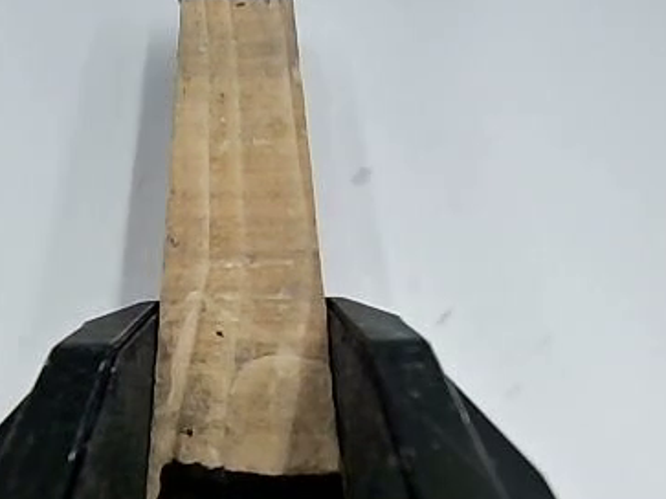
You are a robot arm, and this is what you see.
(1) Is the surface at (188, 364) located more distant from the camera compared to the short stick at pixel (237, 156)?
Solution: No.
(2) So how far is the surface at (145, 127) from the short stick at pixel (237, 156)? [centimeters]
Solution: About 5.5 centimetres.
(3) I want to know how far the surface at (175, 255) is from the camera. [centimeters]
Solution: Around 10.3 centimetres.
